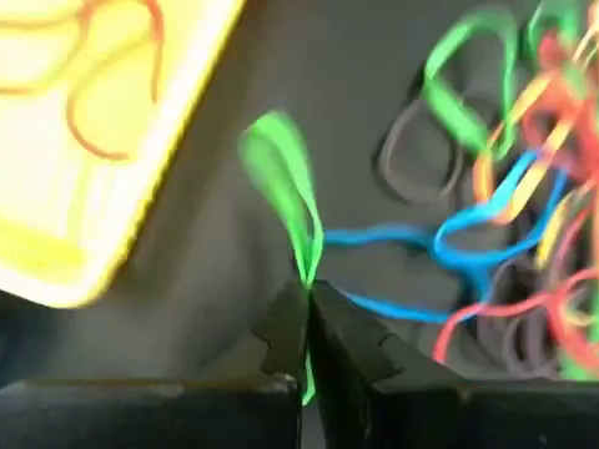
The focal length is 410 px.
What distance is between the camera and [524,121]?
0.188 meters

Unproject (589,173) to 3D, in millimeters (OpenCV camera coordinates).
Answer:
(127, -22, 185)

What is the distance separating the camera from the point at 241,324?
0.145 meters

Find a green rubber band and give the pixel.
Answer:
(286, 175)

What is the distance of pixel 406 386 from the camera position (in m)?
0.057

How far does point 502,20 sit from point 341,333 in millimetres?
199

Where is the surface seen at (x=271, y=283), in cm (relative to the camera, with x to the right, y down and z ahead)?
(-1.1, 2.2, 15.1)

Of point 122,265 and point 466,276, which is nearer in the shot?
point 122,265

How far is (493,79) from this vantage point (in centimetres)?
19.5

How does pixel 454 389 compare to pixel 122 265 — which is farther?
pixel 122 265

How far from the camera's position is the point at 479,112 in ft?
0.619

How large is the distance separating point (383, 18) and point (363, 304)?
0.132 meters

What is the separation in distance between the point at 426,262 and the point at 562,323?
0.174ft

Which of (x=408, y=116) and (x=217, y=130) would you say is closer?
(x=217, y=130)

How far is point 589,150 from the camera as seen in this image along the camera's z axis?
18.8 cm

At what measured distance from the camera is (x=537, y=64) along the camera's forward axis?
0.198 metres

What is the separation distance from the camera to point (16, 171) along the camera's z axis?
136 millimetres

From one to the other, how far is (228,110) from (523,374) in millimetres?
155
